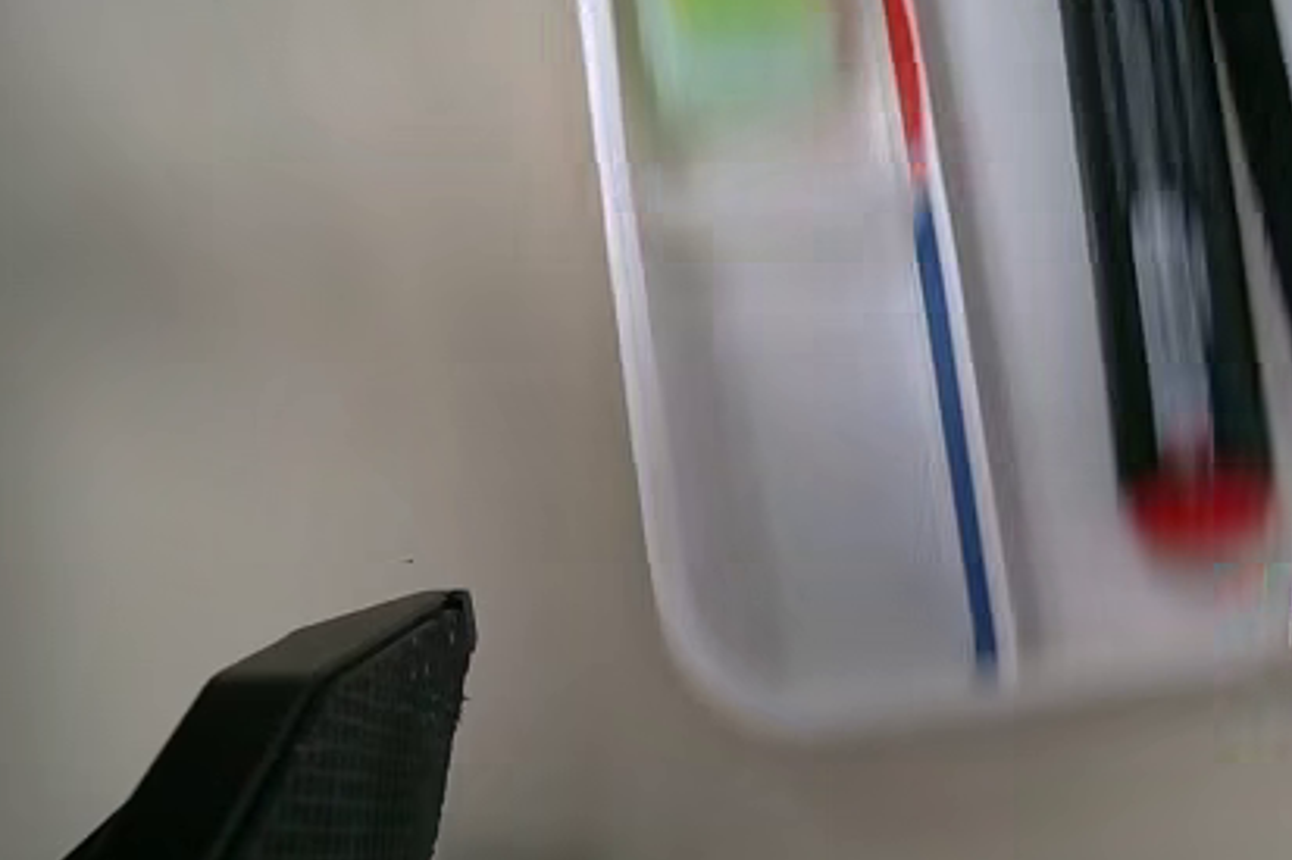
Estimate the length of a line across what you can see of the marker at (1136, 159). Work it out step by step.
Real size: about 1.8 cm
Edge pixels: (1081, 167), (1224, 148)
Apparent size = sqrt((1224 - 1081)^2 + (167 - 148)^2) = 144 px
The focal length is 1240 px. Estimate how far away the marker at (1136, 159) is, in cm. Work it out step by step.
Depth = focal length * real size / apparent size = 1240 * 1.8 / 144 = 15.5 cm
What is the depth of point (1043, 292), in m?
0.17
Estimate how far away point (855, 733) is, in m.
0.16
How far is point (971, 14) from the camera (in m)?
0.18
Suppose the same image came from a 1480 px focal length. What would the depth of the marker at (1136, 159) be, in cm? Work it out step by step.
Depth = focal length * real size / apparent size = 1480 * 1.8 / 144 = 18.5 cm
